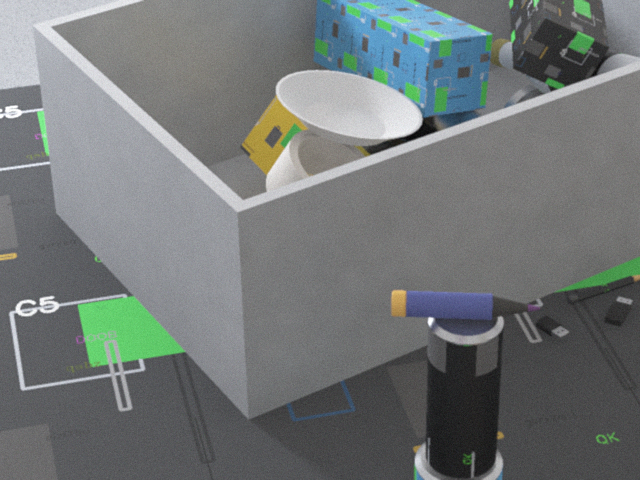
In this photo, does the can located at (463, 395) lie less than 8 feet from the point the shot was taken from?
yes
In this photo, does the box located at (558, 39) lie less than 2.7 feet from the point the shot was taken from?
no
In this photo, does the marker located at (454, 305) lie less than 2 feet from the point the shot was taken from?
no
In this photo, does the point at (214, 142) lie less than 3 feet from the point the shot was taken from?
no
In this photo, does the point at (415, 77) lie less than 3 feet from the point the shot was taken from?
no
